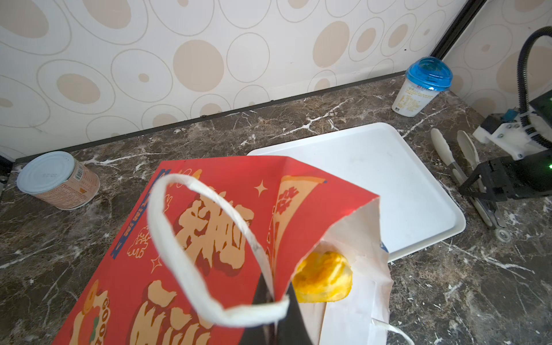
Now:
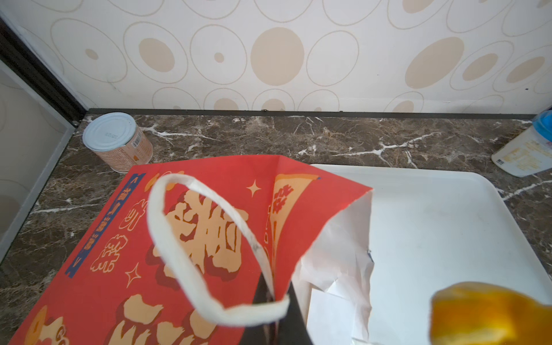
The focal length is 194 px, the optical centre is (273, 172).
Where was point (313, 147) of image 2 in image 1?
[252, 136]
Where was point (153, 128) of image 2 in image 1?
[94, 160]
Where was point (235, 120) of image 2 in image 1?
[176, 131]
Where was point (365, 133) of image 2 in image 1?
[294, 113]
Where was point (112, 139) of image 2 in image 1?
[51, 178]
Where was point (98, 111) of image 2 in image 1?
[27, 159]
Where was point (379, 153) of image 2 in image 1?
[307, 127]
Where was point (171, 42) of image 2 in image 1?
[91, 73]
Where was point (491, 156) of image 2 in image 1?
[391, 106]
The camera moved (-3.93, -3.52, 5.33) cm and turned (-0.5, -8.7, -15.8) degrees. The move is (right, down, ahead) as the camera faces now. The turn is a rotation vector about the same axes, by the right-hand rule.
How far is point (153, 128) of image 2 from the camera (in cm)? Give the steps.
Match in image 1: (94, 160)
Lens distortion: small
Corrected for the turn = (94, 160) rotated by (0.5, 8.7, 15.8) degrees = (150, 121)
Disparity in y = 121 - 128 = -7 px, too small to triangulate
Depth by eye: about 39.4 cm
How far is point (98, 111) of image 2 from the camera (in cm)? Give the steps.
Match in image 1: (27, 159)
Lens distortion: small
Corrected for the turn = (27, 159) rotated by (0.5, 8.7, 15.8) degrees = (102, 106)
Disparity in y = 106 - 111 = -5 px, too small to triangulate
Depth by eye: about 42.5 cm
